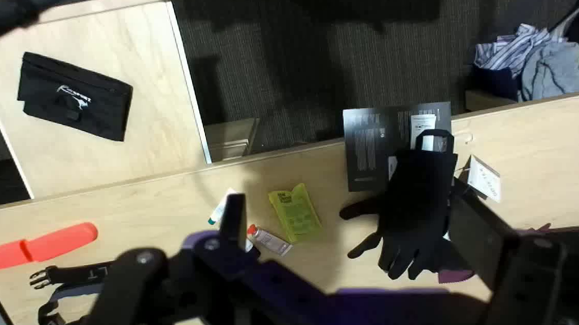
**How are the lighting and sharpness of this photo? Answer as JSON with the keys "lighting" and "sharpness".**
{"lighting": "bright on the wooden surfaces, with dark shadows on the floor", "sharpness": "a little soft"}

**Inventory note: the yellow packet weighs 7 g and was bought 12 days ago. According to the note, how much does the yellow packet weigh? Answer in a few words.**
7 g

**What distance is there between the spot at (406,212) and the spot at (85,302)? (Unit: centimetres)**
60.7

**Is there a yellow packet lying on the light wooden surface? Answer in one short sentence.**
Yes, a yellow packet is lying on the wooden surface.

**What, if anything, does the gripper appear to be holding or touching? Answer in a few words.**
Possibly the black glove; contact is unclear.

